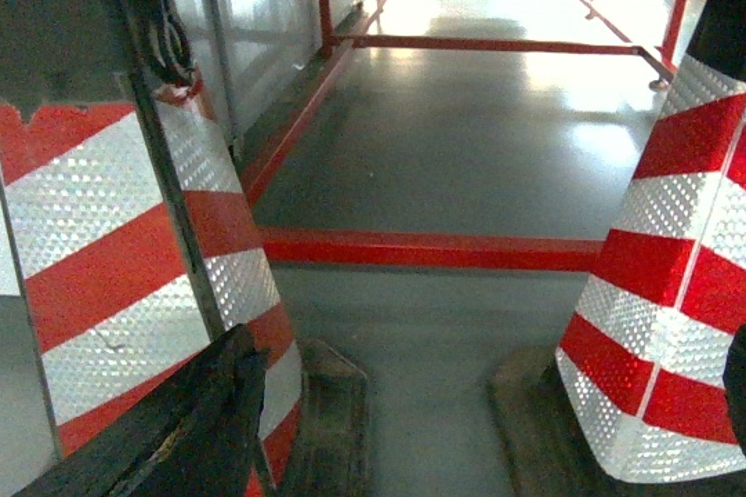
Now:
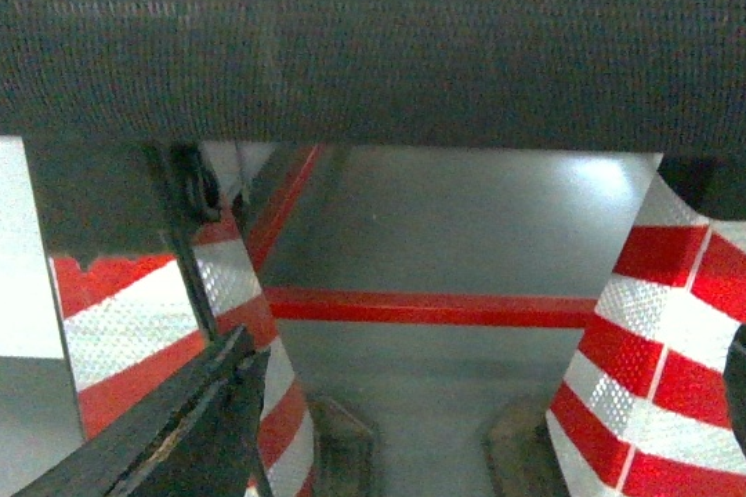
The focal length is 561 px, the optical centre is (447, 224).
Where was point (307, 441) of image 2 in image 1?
[294, 373]
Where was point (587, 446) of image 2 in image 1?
[603, 375]
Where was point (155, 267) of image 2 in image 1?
[111, 119]
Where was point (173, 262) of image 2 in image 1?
[132, 115]
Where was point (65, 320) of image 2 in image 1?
[7, 188]
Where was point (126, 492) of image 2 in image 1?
on the gripper
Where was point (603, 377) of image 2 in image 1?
[622, 295]
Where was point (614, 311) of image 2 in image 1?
[634, 221]
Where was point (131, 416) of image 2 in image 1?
on the gripper
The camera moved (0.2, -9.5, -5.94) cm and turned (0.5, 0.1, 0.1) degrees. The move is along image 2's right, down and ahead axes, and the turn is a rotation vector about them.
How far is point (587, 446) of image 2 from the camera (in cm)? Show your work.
Match in image 1: (603, 375)
Lens distortion: small
Corrected for the turn = (603, 375) rotated by (-0.5, -0.1, -0.1) degrees = (603, 380)
Parallax in y = 380 - 446 = -66 px
Pixels from centre = 380 - 224 = 156 px
Depth = (focal length * move down - pixels from centre * move ahead) / parallax = (561 * (-9.5) - 156 * (-5.94)) / (-66) = (-5329.5 - (-926.64)) / (-66) = -4402.86 / (-66) = 66.7 cm
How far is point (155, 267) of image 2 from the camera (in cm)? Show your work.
Match in image 1: (111, 119)
Lens distortion: small
Corrected for the turn = (111, 119) rotated by (-0.5, -0.1, -0.1) degrees = (110, 125)
Parallax in y = 125 - 267 = -142 px
Pixels from centre = 125 - 224 = -99 px
Depth = (focal length * move down - pixels from centre * move ahead) / parallax = (561 * (-9.5) - (-99) * (-5.94)) / (-142) = (-5329.5 - 588.06) / (-142) = -5917.56 / (-142) = 41.7 cm
